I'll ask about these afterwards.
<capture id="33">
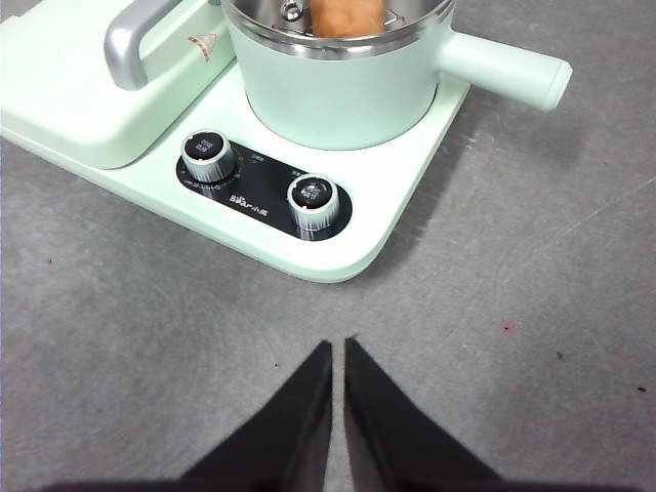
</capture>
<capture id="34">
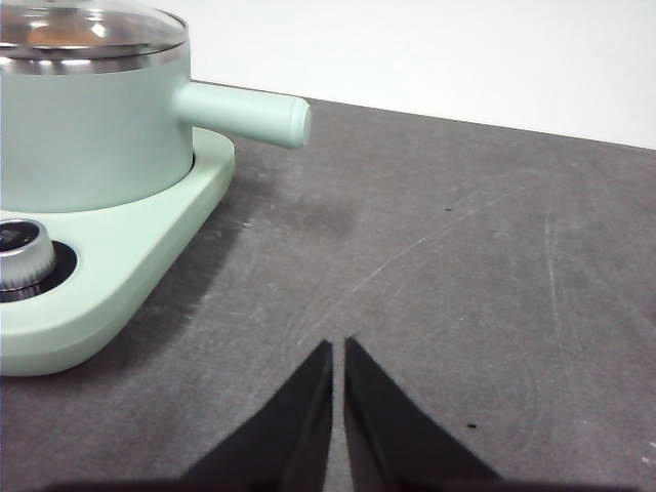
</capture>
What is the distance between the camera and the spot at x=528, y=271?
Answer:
Approximately 37.8 cm.
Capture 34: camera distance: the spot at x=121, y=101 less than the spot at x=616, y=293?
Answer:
Yes.
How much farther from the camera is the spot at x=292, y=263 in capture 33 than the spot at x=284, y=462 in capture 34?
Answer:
22.8 cm.
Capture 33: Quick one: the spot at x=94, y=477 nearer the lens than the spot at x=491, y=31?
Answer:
Yes.
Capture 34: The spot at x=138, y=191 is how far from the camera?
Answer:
Approximately 28.9 cm.
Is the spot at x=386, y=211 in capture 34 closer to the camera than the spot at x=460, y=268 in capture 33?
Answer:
No.
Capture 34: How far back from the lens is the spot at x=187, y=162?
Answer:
Approximately 32.4 cm.
